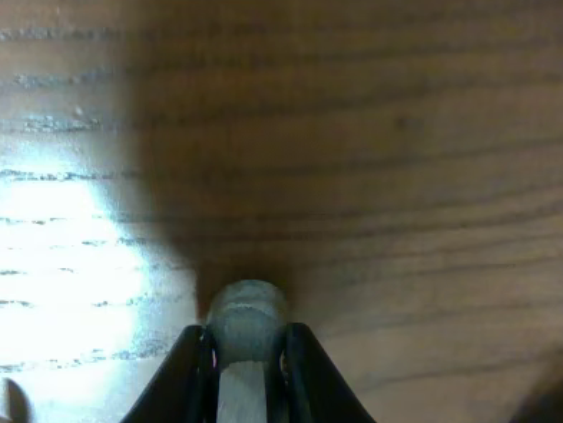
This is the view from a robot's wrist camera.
Depth-wise, the spot at (x=122, y=301) or the spot at (x=192, y=419): which comes first? Format: JSON
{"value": "spot at (x=192, y=419)"}
Find the distance between the spot at (x=115, y=245) and the camera. (Unit: centimetres) Roughly is fine. Format: JSON
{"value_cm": 9}
Compute the depth of the spot at (x=154, y=313) in camera coordinates. (Unit: centimetres) Roughly is fine. Format: JSON
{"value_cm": 10}
How far back from the lens is the spot at (x=406, y=277) in centimetres? Roughly is fine. Format: JSON
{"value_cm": 10}
I'd like the distance from the camera to the spot at (x=10, y=304). (Unit: centimetres) Roughly is fine. Format: JSON
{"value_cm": 9}
So how far away from us is the spot at (x=50, y=286) in this picture in centimetres? Roughly is fine. Format: JSON
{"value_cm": 9}
